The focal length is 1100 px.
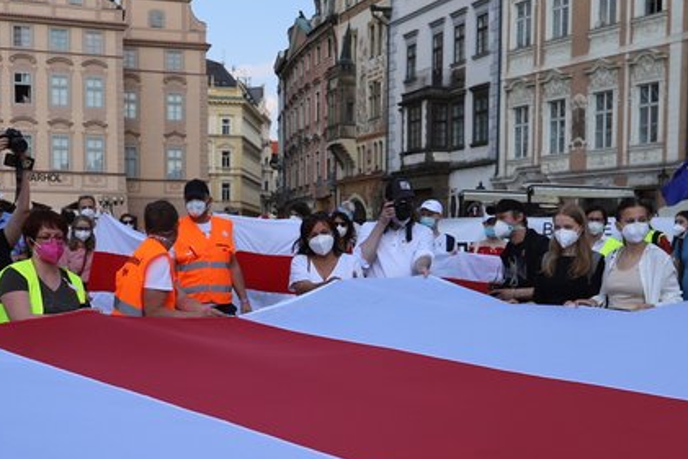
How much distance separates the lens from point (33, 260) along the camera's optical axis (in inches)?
252

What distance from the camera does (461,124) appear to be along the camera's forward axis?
4925 centimetres

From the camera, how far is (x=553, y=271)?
7.49 meters

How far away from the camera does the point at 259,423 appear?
11.8 feet

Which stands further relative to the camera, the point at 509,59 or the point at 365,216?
the point at 509,59

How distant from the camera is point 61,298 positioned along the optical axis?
6.32 m

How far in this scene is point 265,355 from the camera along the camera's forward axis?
16.2ft

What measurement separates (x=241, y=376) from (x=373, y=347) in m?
1.15

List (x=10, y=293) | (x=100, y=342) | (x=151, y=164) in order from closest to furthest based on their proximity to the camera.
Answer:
(x=100, y=342) < (x=10, y=293) < (x=151, y=164)

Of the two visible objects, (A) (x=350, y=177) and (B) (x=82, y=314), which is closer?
(B) (x=82, y=314)

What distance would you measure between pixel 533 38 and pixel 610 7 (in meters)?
4.25

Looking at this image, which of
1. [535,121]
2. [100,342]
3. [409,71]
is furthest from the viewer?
[409,71]

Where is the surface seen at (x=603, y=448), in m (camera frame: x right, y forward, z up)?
(0.83, 3.49, -0.70)

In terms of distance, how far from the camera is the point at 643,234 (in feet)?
23.8

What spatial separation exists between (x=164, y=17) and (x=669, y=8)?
42.3 m

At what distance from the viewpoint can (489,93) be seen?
46323mm

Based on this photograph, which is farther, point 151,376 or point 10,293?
point 10,293

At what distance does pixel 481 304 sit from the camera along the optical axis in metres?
5.97

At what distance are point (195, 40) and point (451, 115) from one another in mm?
28427

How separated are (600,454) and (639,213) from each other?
16.3 feet

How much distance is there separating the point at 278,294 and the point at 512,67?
1338 inches

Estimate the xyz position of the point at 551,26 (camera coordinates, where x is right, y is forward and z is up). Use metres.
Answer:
(7.84, 42.81, 7.61)

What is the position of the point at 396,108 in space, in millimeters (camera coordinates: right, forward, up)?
(2564, 55341, 5924)
